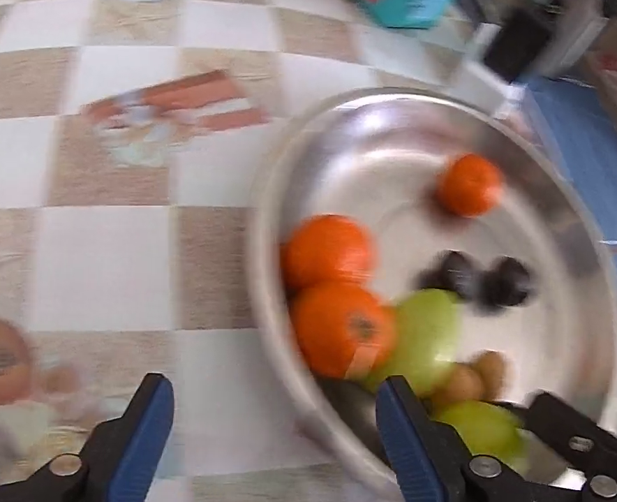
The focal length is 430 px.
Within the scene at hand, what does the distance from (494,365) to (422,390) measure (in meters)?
0.046

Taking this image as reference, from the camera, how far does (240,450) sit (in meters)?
0.158

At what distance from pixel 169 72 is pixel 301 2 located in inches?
5.66

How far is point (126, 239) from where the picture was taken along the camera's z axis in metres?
0.183

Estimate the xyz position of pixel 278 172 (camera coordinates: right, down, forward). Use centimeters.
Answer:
(-1.3, -3.4, 18.3)

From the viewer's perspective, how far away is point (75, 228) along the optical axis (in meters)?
0.177

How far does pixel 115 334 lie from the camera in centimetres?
16.3

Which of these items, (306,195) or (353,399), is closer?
(353,399)

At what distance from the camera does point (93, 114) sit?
0.206 meters

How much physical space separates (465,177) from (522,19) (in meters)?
0.141

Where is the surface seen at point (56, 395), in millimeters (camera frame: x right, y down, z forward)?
(-100, 58, 144)

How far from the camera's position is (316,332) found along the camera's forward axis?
0.146 meters

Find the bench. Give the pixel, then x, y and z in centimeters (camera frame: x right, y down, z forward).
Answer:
[40, 224], at (-12.5, -1.4, 17.2)

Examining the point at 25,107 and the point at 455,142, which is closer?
the point at 25,107

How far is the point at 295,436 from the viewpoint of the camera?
0.167m

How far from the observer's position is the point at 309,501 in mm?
156

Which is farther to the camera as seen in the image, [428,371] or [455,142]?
[455,142]

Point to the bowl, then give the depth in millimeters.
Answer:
[410,112], 240 millimeters

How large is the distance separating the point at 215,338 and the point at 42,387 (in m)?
0.077
